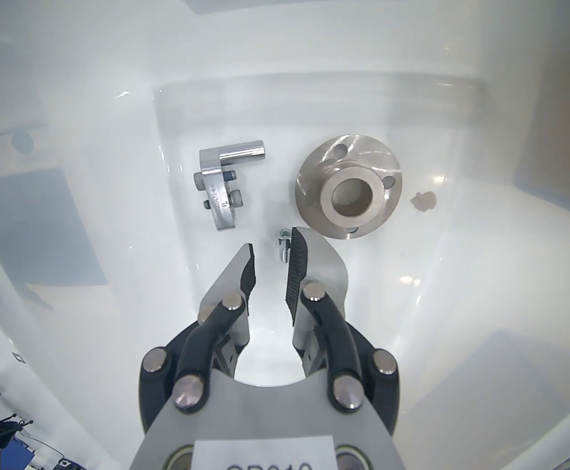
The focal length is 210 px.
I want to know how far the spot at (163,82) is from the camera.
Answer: Approx. 12 centimetres.
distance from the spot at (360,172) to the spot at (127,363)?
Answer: Approx. 32 centimetres.
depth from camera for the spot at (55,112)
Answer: Approx. 13 centimetres.
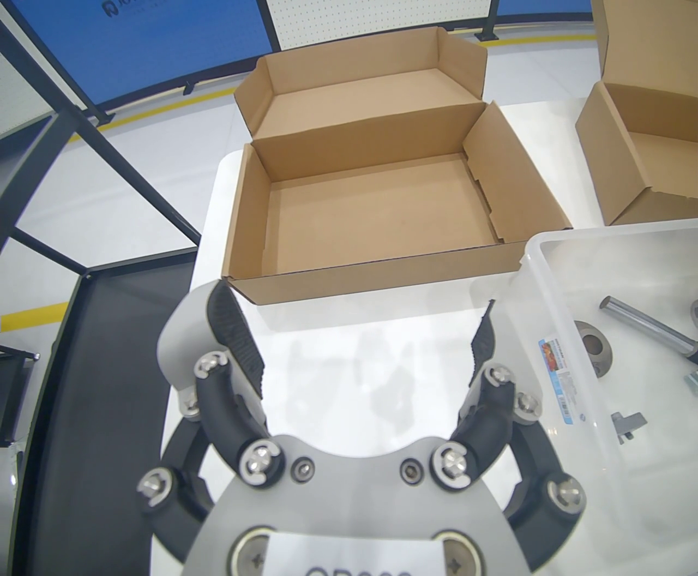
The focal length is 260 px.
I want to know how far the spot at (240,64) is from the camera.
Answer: Approx. 152 centimetres.
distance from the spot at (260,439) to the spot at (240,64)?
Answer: Approx. 212 centimetres.
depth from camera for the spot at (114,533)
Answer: Approx. 33 centimetres.
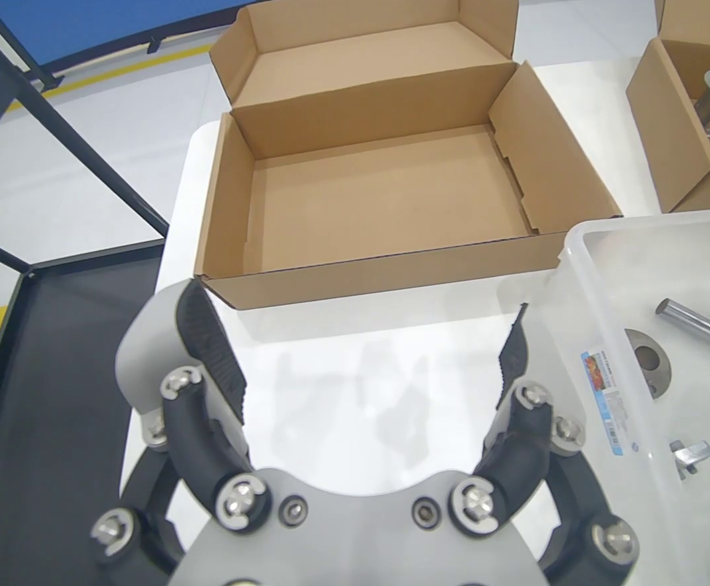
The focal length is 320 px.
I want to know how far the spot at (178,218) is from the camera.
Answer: Approx. 35 centimetres.
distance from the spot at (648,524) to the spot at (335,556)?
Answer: Approx. 19 centimetres.
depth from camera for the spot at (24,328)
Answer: Approx. 50 centimetres.
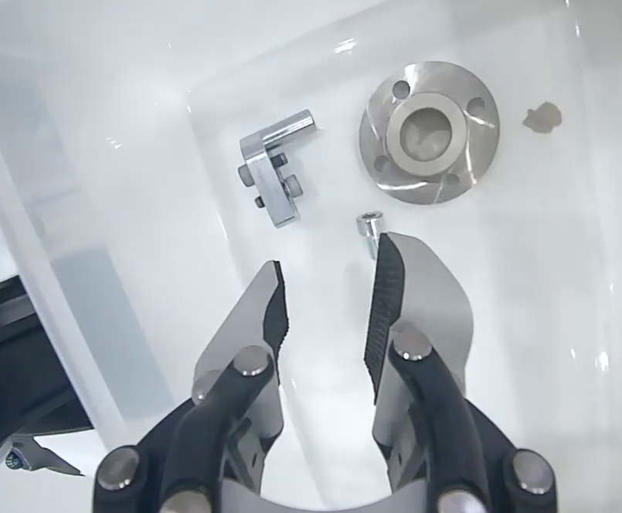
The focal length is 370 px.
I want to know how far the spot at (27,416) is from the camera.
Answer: Approx. 61 centimetres.
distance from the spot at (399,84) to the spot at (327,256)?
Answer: Approx. 9 centimetres.
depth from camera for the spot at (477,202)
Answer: Approx. 16 centimetres.
